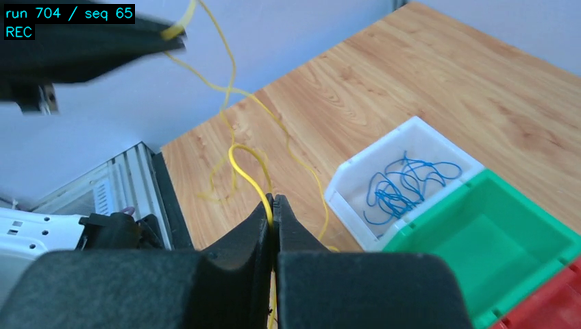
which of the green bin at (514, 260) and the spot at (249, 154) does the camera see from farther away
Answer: the spot at (249, 154)
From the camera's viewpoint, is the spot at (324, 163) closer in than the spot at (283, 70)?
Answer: yes
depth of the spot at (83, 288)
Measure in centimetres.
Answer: ~3.1 cm
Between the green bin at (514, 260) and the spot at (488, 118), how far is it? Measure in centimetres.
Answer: ~23.9 cm
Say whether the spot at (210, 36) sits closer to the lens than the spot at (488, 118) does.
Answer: no
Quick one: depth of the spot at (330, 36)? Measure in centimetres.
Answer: ~72.4 cm
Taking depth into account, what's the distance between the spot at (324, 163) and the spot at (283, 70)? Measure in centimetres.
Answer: ~31.3 cm
